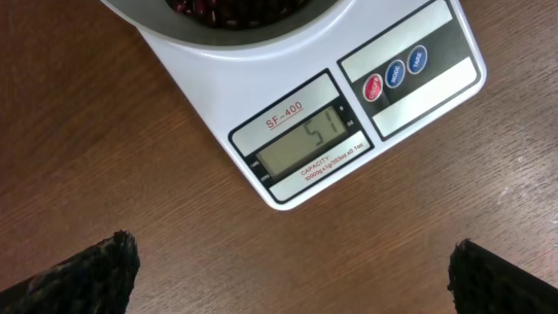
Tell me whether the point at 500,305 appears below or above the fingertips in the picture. Below
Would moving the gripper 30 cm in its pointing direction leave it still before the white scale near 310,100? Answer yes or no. No
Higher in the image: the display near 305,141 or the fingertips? The display near 305,141
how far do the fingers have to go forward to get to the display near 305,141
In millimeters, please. Roughly 104 mm
